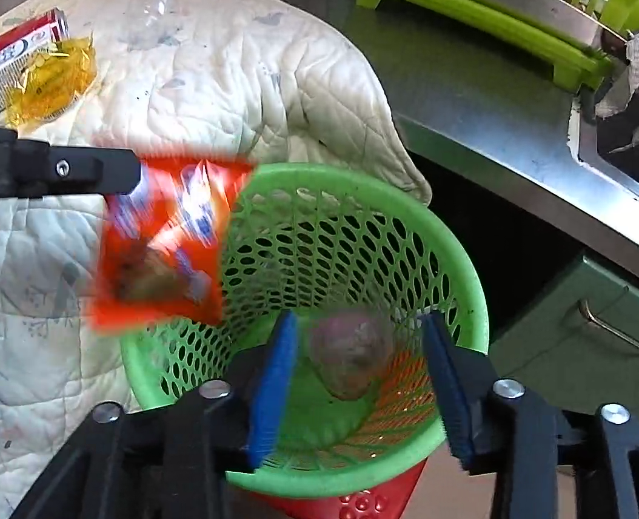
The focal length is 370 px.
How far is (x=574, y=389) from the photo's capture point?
1.325 ft

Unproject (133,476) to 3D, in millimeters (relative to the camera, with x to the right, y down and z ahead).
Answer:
(-42, 49, 66)

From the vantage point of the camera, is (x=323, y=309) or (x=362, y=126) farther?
(x=323, y=309)

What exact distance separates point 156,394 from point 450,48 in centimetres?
45.7

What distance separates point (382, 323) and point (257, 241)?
0.155 metres

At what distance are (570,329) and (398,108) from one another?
299 millimetres

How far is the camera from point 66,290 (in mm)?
207

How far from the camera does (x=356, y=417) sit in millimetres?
434

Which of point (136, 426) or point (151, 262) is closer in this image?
point (136, 426)

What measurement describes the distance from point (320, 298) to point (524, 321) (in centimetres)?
24.9

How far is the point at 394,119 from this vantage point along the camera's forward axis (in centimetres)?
29.1

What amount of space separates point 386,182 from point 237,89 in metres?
0.164

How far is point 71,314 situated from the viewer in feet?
0.708

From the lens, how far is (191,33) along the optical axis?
13.39 inches

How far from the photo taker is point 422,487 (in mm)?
758

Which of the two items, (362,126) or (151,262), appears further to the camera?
(362,126)

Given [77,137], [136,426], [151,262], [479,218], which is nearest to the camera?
[136,426]

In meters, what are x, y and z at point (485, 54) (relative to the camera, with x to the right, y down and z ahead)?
(0.203, -0.252, 0.377)

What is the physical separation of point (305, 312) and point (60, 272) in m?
0.338

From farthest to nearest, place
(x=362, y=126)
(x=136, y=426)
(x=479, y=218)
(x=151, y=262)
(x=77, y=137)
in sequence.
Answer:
(x=479, y=218) > (x=362, y=126) > (x=77, y=137) > (x=151, y=262) > (x=136, y=426)

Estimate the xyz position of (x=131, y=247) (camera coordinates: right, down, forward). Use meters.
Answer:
(-0.077, -0.003, 0.138)

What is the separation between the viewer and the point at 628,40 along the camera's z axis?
0.755 ft

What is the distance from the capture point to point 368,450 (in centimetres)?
24.5
